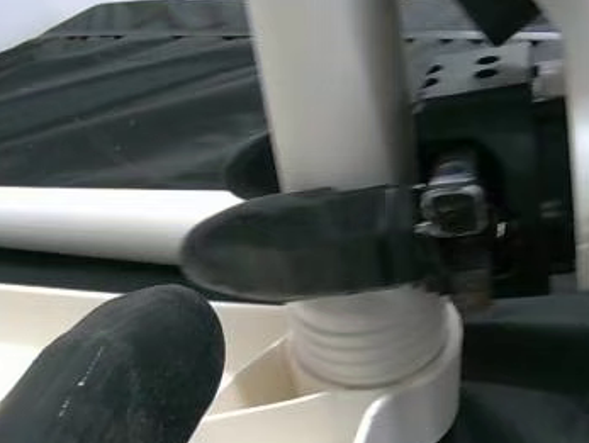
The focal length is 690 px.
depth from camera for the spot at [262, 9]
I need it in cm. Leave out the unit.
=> 17.2
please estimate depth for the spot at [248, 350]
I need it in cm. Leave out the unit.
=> 23.5
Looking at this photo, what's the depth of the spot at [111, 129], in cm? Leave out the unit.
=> 45.0
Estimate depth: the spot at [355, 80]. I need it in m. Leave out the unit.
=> 0.169
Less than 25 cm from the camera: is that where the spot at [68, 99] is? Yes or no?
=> no
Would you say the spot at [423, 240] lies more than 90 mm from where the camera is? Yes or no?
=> yes
